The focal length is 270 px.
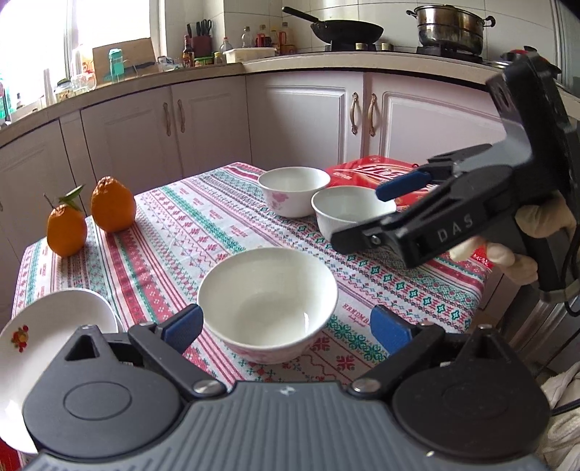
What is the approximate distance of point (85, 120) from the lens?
70.3 cm

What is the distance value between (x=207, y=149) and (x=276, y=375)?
1.142 meters

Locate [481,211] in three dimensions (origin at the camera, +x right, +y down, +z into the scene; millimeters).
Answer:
(96, -16, 107)

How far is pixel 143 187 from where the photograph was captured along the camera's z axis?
3.287 feet

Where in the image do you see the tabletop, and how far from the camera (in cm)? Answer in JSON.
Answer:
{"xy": [203, 232], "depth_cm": 38.8}

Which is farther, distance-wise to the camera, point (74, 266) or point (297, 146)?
point (297, 146)

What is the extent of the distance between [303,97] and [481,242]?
95.4cm

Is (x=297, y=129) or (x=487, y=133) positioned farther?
(x=297, y=129)

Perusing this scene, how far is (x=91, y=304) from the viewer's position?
211 mm

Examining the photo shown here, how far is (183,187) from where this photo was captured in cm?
53.4

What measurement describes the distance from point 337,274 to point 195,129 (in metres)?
1.028

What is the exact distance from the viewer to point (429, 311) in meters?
0.246

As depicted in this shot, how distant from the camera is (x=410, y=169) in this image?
625 millimetres

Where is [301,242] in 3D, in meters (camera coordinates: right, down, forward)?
(0.019, -0.001, 0.356)

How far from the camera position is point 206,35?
45.96 inches

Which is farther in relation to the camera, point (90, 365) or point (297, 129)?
point (297, 129)

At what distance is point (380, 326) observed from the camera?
131 mm

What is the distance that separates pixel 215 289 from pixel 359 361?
0.137 metres
